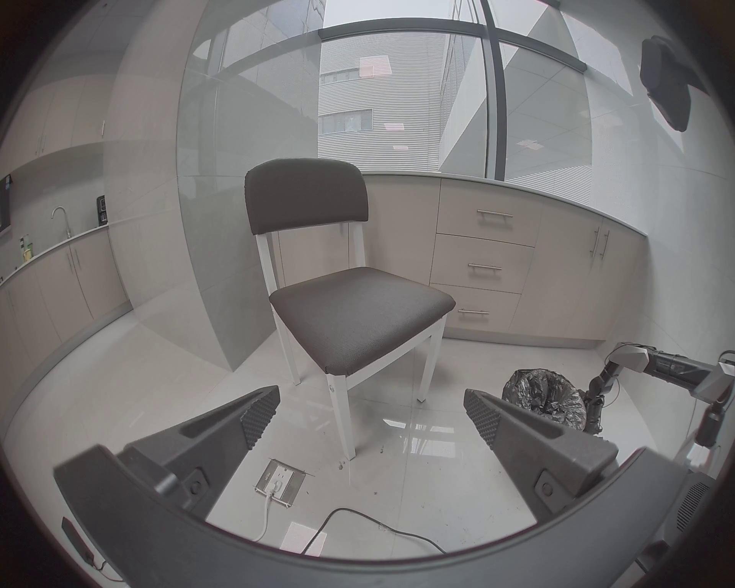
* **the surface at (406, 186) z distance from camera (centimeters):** 72
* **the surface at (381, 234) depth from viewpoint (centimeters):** 83
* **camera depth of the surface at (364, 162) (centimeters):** 123
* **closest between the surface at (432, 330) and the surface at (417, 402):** surface at (432, 330)
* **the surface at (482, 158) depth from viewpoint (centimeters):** 101
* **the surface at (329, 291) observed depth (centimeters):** 51
